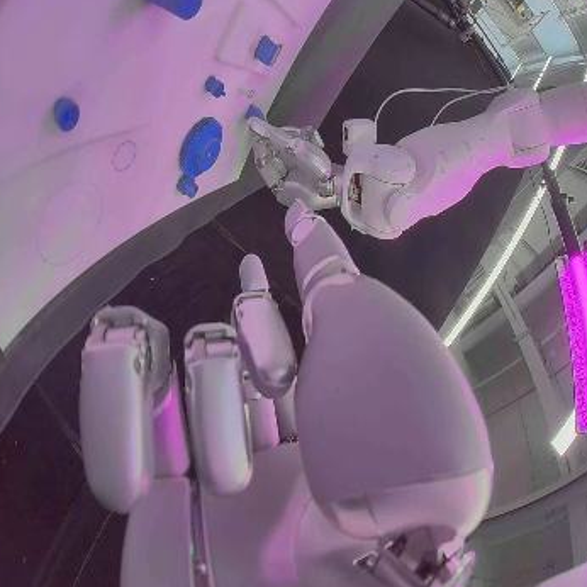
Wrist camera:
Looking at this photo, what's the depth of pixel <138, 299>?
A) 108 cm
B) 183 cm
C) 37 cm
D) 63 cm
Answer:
D
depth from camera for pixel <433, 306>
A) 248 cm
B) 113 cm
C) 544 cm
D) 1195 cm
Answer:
B
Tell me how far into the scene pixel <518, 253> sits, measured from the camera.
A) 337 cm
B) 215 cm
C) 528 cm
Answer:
B
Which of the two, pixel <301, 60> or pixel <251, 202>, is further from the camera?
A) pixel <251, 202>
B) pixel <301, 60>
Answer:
A
